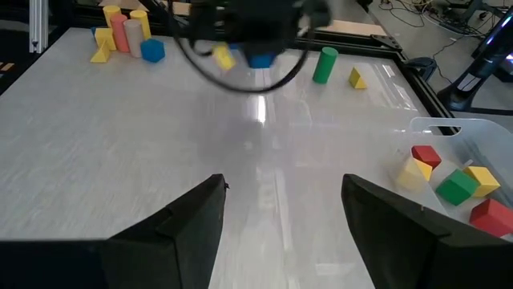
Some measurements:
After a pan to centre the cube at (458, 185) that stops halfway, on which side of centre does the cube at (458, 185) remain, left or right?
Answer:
Right
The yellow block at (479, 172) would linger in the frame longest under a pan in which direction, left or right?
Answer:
Right
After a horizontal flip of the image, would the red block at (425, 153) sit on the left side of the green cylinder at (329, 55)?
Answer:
Yes
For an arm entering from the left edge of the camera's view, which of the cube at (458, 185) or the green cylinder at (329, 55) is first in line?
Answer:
The green cylinder
